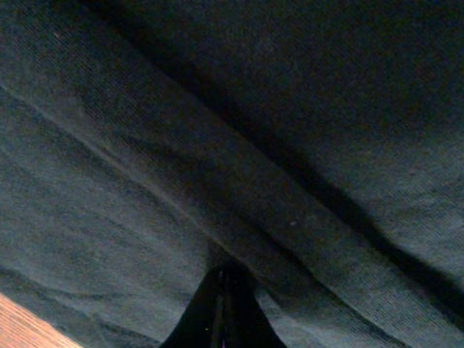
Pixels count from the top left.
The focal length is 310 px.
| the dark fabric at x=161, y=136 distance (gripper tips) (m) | 0.050 |
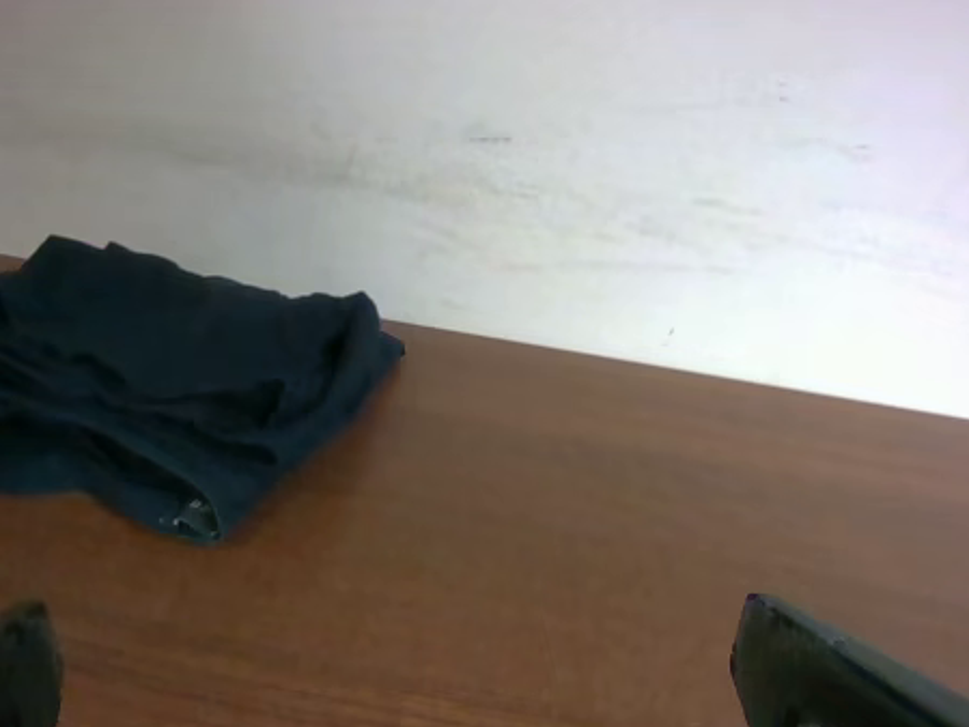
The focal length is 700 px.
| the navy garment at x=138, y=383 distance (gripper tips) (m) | 0.344 |
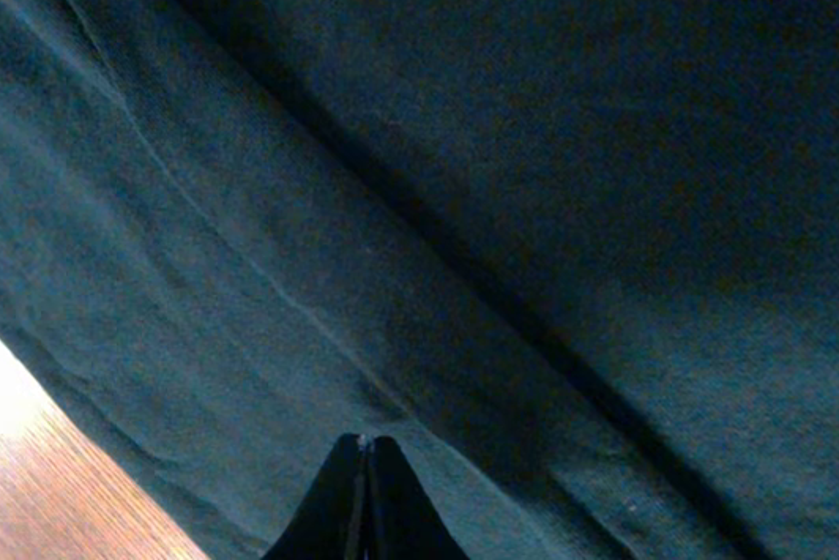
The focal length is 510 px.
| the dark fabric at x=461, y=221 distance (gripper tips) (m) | 0.048 |
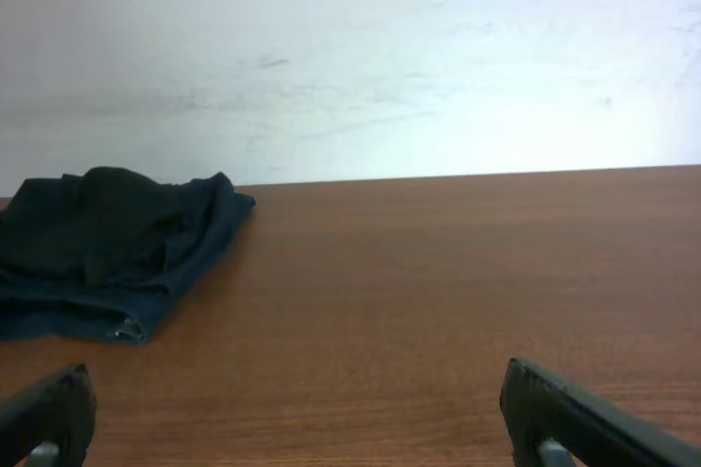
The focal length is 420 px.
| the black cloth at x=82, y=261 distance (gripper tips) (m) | 0.343 |
